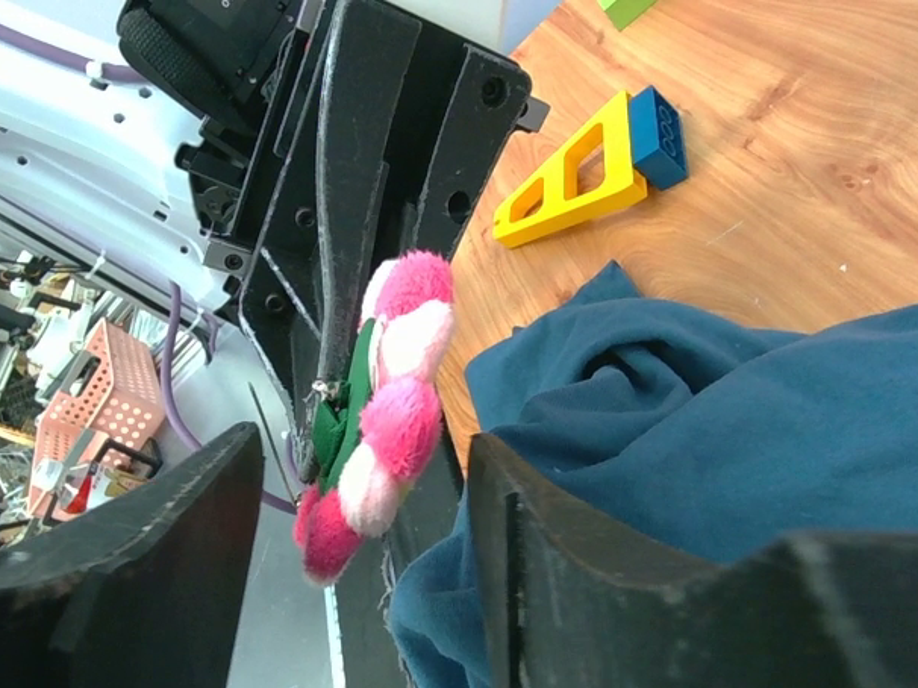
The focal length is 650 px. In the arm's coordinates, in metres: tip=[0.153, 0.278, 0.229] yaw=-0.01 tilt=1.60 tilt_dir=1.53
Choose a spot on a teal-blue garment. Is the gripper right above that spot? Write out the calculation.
Teal-blue garment: pixel (732, 432)
Where the gripper would land: (730, 660)
Gap right in the image ≈ 0.056 m
Gap up in the image ≈ 0.024 m
Image right, in the arm's axes = (cos(yaw), sin(yaw)) = (cos(-0.01), sin(-0.01)) = (1.000, -0.010)
Image up, in the arm's axes = (-sin(yaw), cos(yaw)) = (0.010, 1.000)
Move = gap right × image right + gap up × image up = 0.056 × (1.000, -0.010) + 0.024 × (0.010, 1.000) = (0.056, 0.023) m
New position = tip + move = (0.153, 0.278) + (0.056, 0.023) = (0.209, 0.301) m
Distance to move = √(0.056² + 0.023²) = 0.061 m
Lined up (within 0.02 m)? 0.061 ≥ 0.02, so no
